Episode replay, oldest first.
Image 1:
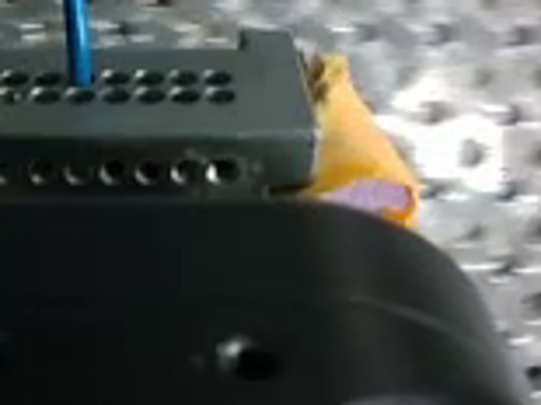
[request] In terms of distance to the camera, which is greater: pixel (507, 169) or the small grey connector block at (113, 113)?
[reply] Pixel (507, 169).
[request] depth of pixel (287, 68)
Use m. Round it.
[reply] Roughly 0.12 metres.
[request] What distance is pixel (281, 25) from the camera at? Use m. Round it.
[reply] Roughly 0.27 metres.
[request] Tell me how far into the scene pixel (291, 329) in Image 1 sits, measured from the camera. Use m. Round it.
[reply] Roughly 0.08 metres.
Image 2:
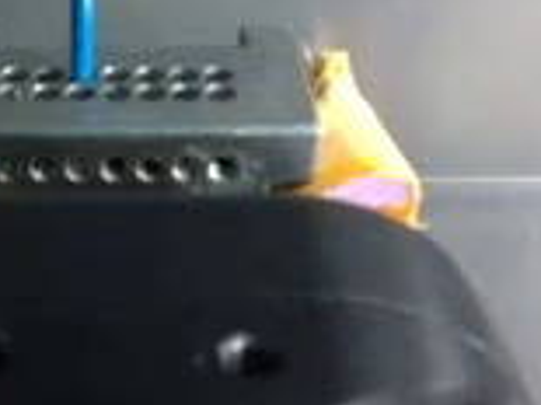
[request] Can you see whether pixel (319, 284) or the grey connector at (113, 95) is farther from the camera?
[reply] The grey connector at (113, 95).
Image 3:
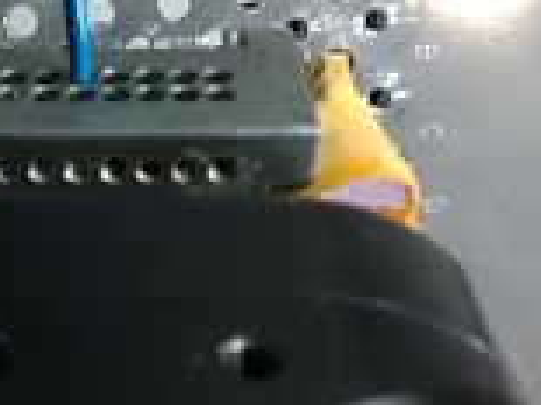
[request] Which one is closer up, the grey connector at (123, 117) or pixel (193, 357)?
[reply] Pixel (193, 357).
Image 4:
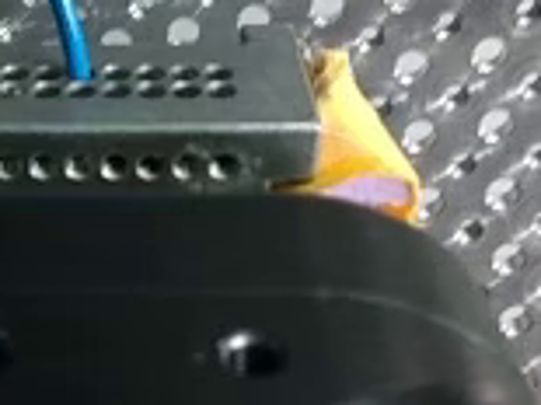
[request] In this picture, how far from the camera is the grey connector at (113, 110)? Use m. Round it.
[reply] Roughly 0.11 metres.
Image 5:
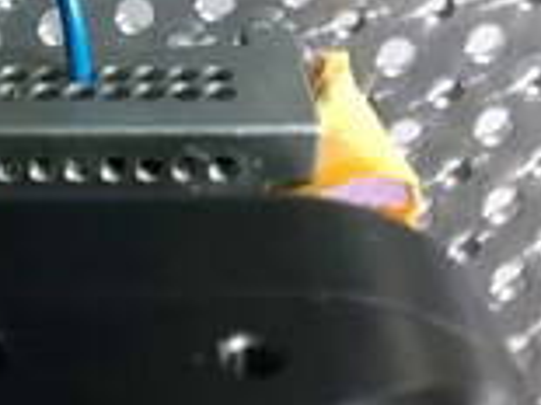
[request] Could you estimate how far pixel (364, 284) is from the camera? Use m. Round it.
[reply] Roughly 0.08 metres.
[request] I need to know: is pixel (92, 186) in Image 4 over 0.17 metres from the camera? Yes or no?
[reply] No.
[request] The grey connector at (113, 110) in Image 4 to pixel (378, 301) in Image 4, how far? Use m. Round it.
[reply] Roughly 0.04 metres.
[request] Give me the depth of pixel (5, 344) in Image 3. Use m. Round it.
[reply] Roughly 0.07 metres.
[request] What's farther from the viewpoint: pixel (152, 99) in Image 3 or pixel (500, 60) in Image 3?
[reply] Pixel (500, 60) in Image 3.
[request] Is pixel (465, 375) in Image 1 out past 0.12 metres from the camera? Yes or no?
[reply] No.
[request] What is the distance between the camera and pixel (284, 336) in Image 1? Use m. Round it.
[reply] Roughly 0.08 metres.
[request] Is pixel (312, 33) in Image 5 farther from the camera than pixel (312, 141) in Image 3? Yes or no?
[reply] Yes.
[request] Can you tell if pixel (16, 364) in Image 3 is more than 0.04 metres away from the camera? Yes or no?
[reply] Yes.
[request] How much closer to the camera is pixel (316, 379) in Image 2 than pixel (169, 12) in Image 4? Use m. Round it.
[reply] 0.22 metres.
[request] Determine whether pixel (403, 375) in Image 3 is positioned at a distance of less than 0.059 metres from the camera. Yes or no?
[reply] No.
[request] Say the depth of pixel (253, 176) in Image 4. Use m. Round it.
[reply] Roughly 0.12 metres.
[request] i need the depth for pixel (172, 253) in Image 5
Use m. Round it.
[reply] Roughly 0.08 metres.
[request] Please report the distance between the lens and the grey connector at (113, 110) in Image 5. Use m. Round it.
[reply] Roughly 0.11 metres.
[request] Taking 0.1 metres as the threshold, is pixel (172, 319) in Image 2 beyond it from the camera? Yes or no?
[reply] No.
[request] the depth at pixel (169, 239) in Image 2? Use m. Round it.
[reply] Roughly 0.08 metres.
